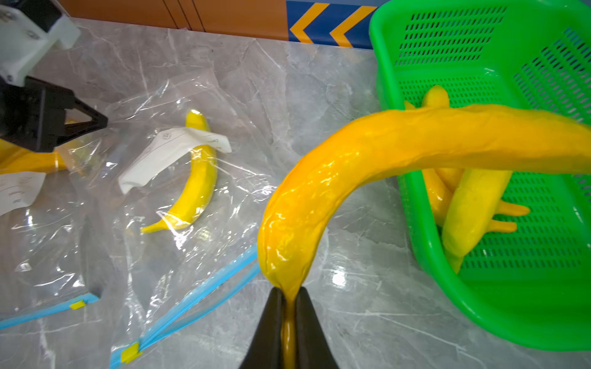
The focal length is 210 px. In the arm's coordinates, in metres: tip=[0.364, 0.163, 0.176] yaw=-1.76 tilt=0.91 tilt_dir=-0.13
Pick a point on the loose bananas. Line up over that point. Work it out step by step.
Loose bananas: pixel (470, 210)
Going straight down, the gripper lands at: (290, 298)
Gap right in the picture ≈ 0.168 m
Gap up in the picture ≈ 0.069 m
Picture right, in the arm's axes = (cos(yaw), sin(yaw)) = (cos(-1.76), sin(-1.76)) = (-0.188, -0.982)
Picture up, in the arm's axes = (-sin(yaw), cos(yaw)) = (0.982, -0.188)
Move = gap right × picture right + gap up × picture up = 0.168 × (-0.188, -0.982) + 0.069 × (0.982, -0.188) = (0.036, -0.178) m
Goal = tip + move = (0.364, 0.163) + (0.036, -0.178) = (0.400, -0.015) m
Distance to move = √(0.036² + (-0.178)²) = 0.182 m
Already lined up (within 0.02 m)? 0.182 ≥ 0.02, so no
